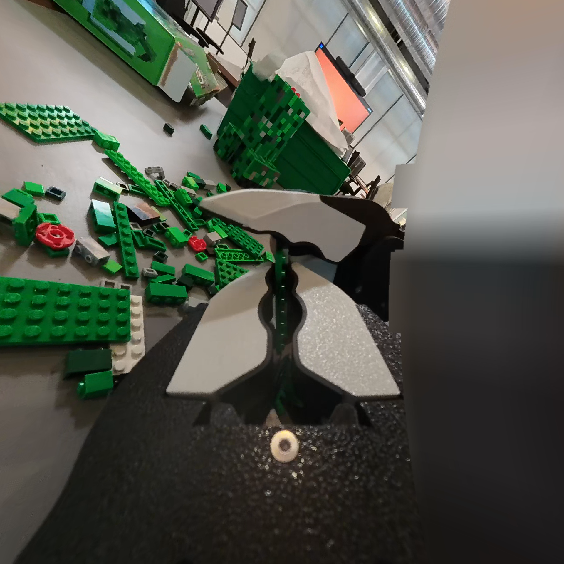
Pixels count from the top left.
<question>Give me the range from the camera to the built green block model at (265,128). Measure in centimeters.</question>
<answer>35.8 cm.</answer>
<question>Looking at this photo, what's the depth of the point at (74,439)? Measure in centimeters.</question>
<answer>9.4 cm.</answer>
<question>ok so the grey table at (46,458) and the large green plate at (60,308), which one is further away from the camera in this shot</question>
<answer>The large green plate.</answer>
